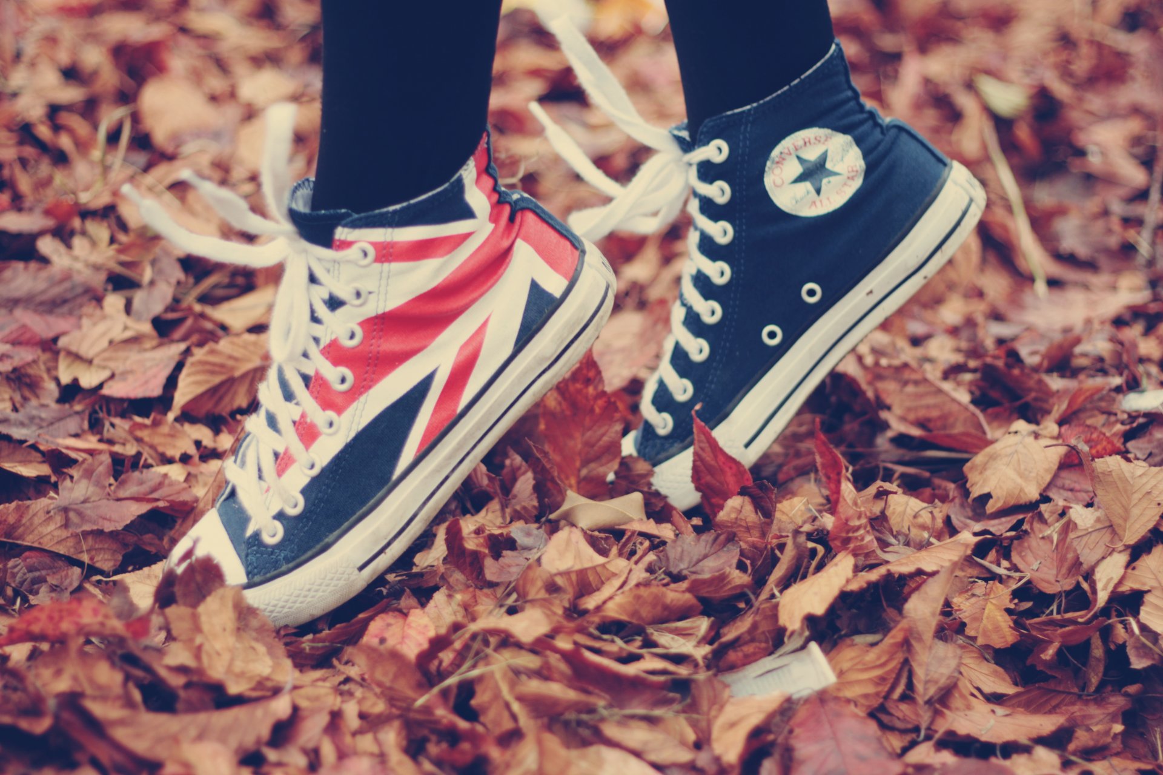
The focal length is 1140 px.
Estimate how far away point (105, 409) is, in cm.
64.4
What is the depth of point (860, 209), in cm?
57.5
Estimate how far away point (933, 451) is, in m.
0.617
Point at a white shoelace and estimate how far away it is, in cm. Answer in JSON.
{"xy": [285, 319], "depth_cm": 52.3}
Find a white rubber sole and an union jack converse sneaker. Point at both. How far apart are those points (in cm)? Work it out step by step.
White rubber sole: pixel (444, 459), depth ≈ 54.8 cm
Union jack converse sneaker: pixel (384, 367), depth ≈ 53.5 cm
Gap across the image ≈ 5.1 cm
Depth gap = 54.8 − 53.5 = 1.3 cm
Distance = √(gap across the image² + depth gap²) = √(5.1² + 1.3²) = 5.3 cm
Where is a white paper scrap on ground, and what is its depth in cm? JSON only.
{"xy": [783, 674], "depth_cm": 47.1}
